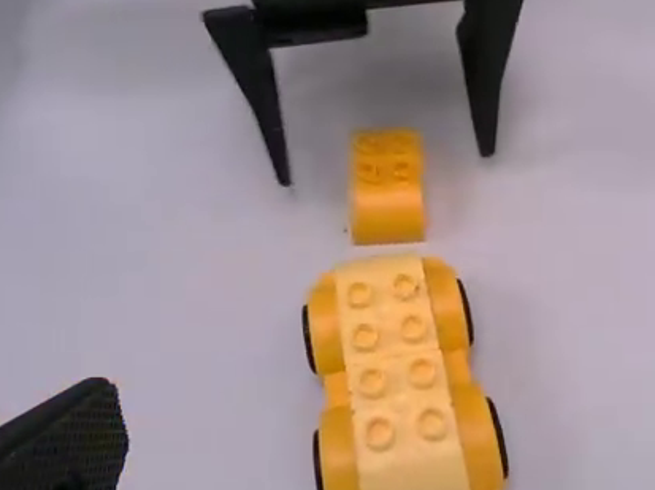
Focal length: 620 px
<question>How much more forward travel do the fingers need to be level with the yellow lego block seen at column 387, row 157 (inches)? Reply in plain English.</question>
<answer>Ignoring sideways offset, the yellow lego block seen at column 387, row 157 is ahead of the fingertips along the gripper's axis by 7.3in.</answer>
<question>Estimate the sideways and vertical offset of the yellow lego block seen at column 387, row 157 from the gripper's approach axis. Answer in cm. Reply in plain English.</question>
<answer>In the end effector's frame, pointing the fingers straight at the yellow lego block seen at column 387, row 157 calls for a shift of 1.4cm left and 3.9cm down.</answer>
